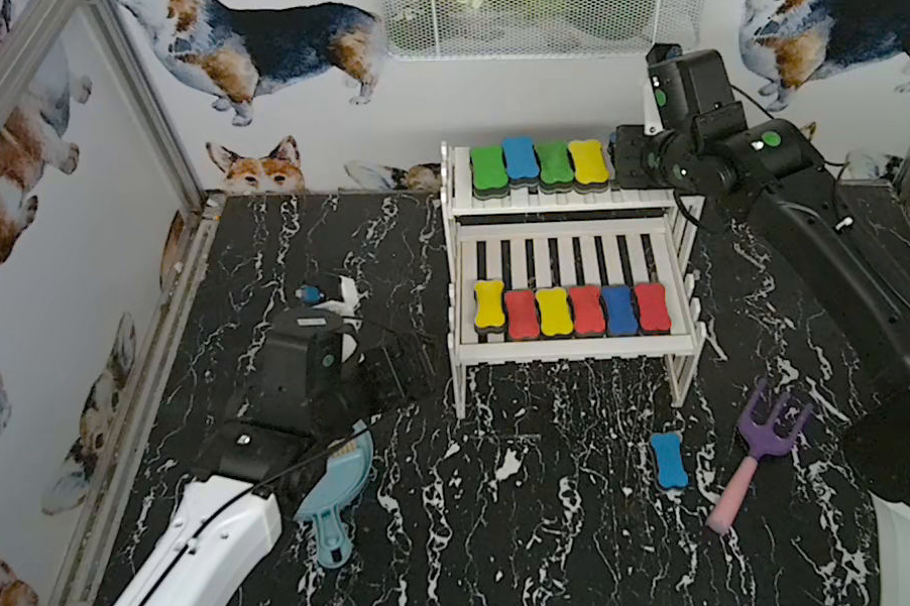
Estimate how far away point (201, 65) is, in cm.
108.8
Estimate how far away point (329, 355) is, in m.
0.625
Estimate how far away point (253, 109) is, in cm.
115.4
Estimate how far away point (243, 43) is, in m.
1.065
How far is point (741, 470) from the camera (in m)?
0.917
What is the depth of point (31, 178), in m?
0.854
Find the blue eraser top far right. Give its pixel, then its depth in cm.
(671, 472), 91.8 cm
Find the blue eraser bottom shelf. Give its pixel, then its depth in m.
(620, 319), 0.896 m
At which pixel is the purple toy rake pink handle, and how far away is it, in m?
(776, 434), 0.959 m
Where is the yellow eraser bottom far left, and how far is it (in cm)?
(488, 293), 93.2 cm
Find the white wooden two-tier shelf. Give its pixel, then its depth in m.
(547, 262), 0.978 m
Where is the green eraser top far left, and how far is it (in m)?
(487, 171), 0.869 m
